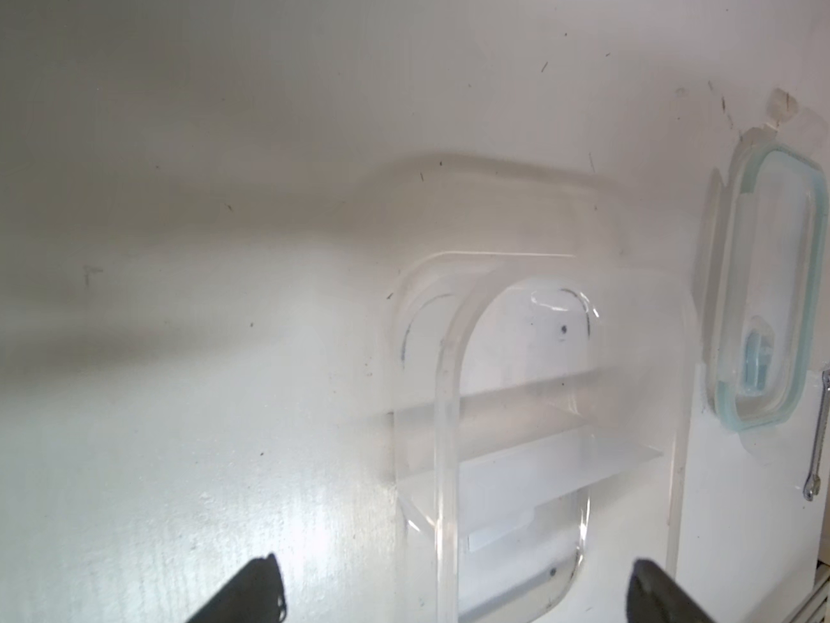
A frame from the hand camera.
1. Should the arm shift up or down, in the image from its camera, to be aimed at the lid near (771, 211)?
Up
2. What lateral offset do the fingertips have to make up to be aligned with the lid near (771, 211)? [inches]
10.0 inches right
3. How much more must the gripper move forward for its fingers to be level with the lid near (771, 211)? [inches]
11.2 inches
